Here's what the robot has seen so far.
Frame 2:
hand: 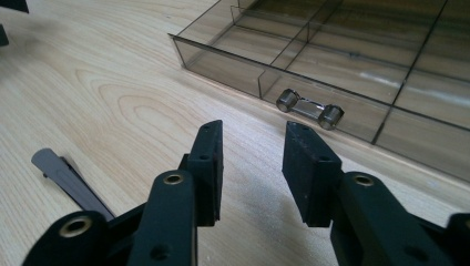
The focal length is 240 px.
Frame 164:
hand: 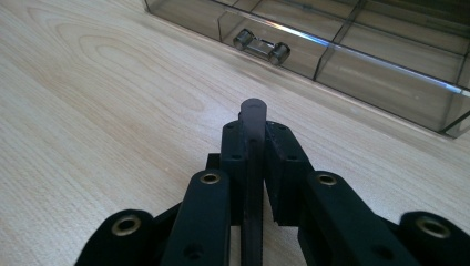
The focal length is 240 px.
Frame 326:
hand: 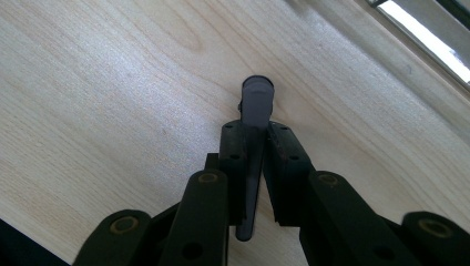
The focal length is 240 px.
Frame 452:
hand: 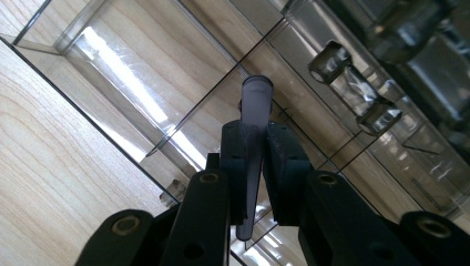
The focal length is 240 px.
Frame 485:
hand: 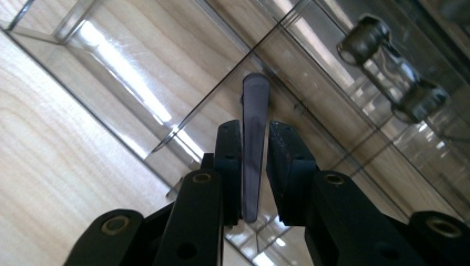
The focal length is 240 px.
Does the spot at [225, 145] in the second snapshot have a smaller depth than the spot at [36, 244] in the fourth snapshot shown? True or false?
true

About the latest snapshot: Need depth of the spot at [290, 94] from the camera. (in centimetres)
12.4

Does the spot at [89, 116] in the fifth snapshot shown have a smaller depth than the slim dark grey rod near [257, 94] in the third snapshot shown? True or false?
false

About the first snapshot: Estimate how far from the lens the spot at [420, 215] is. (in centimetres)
10.3

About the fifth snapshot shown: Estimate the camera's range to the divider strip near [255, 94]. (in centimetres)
8.8

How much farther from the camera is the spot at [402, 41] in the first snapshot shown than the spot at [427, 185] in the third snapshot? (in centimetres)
6.4

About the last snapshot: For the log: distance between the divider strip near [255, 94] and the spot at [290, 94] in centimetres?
4.2

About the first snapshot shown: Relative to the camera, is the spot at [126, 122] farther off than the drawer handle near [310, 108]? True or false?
true

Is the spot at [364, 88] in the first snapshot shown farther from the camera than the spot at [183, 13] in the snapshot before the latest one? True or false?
true

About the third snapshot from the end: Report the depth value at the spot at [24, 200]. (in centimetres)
12.3

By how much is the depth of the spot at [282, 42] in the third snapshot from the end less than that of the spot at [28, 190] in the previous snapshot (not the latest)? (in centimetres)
4.2

